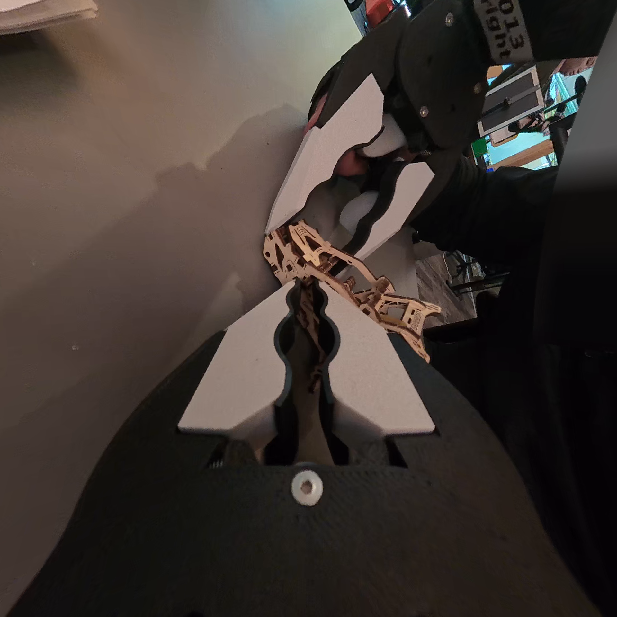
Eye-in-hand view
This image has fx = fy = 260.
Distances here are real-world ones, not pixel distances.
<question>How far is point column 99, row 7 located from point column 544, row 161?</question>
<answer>Straight line: 5281 mm.</answer>
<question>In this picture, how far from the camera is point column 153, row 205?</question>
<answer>The camera is 116 mm from point column 153, row 205.</answer>
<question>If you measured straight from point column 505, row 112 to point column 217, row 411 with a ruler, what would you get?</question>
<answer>That's roughly 2238 mm.</answer>
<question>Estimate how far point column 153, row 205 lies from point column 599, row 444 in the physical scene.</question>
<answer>Looks like 353 mm.</answer>
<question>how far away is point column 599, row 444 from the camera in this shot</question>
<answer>That's 208 mm.</answer>
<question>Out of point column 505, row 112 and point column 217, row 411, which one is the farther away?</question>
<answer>Point column 505, row 112 is deeper.</answer>
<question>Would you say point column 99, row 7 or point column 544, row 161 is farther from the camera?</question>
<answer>Point column 544, row 161 is the farther one.</answer>
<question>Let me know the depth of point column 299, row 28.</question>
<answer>The camera is 262 mm from point column 299, row 28.</answer>
